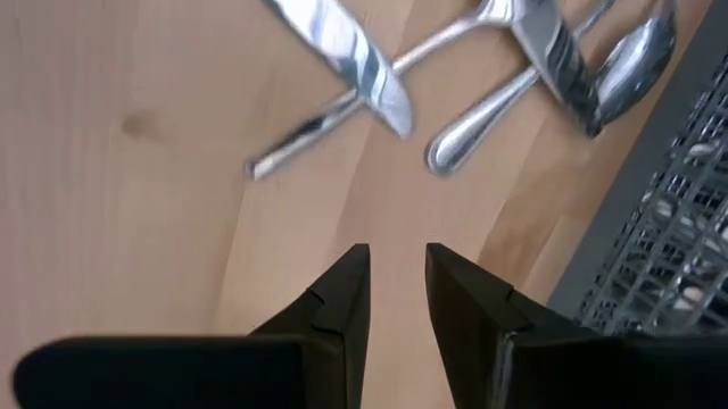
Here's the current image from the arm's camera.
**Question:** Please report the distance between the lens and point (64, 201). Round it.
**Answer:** 14 centimetres.

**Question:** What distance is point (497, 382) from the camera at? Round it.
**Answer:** It's roughly 6 centimetres from the lens.

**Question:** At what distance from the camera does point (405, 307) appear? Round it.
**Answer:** 22 centimetres.

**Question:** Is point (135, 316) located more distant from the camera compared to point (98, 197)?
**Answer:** yes

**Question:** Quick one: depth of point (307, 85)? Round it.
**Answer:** Approximately 15 centimetres.

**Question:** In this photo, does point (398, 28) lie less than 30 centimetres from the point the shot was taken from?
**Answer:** yes

